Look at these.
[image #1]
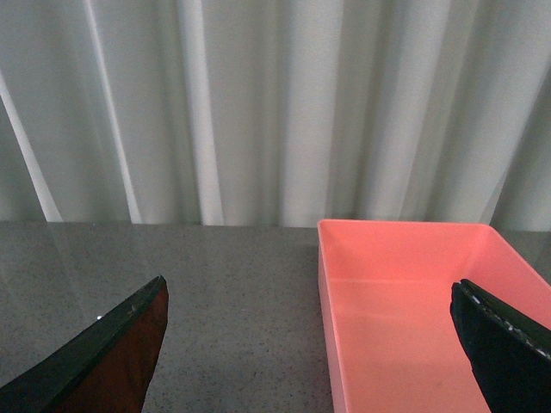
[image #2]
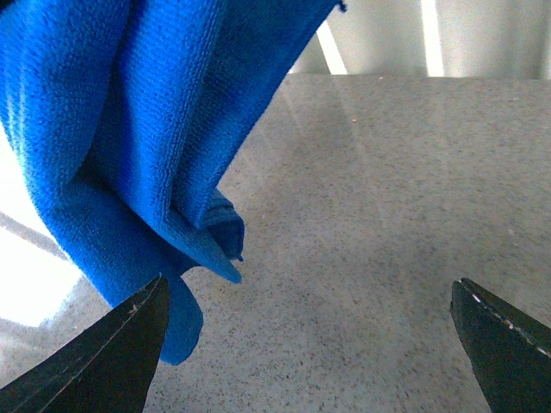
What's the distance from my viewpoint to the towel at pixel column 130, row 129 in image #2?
Its depth is about 11.8 centimeters.

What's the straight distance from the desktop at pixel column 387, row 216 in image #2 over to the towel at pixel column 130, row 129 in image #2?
Estimated: 30.7 centimeters.

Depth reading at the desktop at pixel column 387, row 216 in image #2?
I'd estimate 37.1 centimeters.

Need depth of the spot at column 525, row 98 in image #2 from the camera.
The camera is 39.2 centimeters from the spot at column 525, row 98 in image #2.

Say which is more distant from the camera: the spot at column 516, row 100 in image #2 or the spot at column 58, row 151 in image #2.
Looks like the spot at column 516, row 100 in image #2.

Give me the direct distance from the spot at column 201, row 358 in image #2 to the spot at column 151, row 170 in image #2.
The distance is about 28.3 centimeters.

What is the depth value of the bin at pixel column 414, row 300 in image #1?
Somewhere near 49.3 centimeters.

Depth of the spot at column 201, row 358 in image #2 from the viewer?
Estimated at 35.1 centimeters.

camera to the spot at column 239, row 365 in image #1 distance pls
39.9 centimeters.

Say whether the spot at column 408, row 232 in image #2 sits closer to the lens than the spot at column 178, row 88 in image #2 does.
No.

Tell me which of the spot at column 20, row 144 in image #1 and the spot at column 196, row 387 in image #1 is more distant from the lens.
The spot at column 20, row 144 in image #1 is farther.

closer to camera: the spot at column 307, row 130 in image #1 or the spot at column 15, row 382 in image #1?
Pretty sure it's the spot at column 15, row 382 in image #1.

